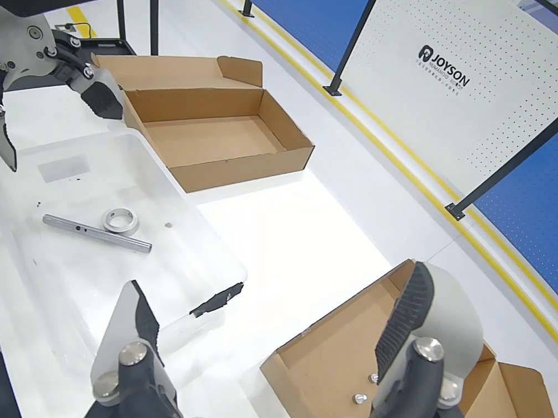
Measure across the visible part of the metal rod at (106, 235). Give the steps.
Physical span ≈ 15.1 cm
Opposite edges: (42, 217), (150, 249)
Span in the image = sqrt((150 - 42)^2 + (249 - 217)^2) = 113 px
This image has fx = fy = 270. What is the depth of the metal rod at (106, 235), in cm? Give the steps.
Depth = focal length * physical span / span in the image = 270 * 15.1 / 113 = 36.1 cm
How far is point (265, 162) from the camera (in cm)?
53.5
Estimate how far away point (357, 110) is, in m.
1.995
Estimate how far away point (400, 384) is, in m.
0.071
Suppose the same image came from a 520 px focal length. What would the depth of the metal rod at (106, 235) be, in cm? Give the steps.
Depth = focal length * physical span / span in the image = 520 * 15.1 / 113 = 69.5 cm
